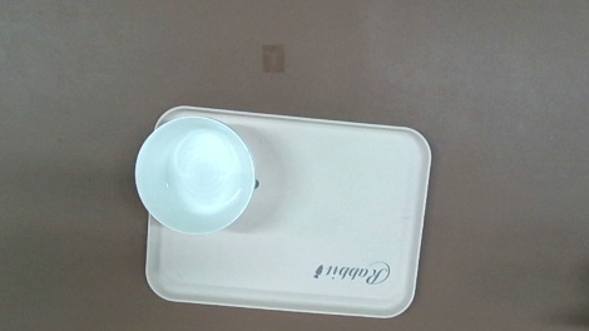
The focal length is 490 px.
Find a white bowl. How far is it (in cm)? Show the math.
Location: (196, 176)
Endpoints: (135, 175), (255, 175)
Size in the image = 255 - 135 = 120 px
Real size ≈ 11.9 cm
Depth = focal length × real size / size in the image = 490 × 11.9 / 120 = 48.6 cm
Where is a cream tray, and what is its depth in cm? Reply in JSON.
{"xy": [326, 227], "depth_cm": 55.6}
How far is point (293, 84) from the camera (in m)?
0.540
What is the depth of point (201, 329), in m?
0.566
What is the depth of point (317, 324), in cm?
57.1
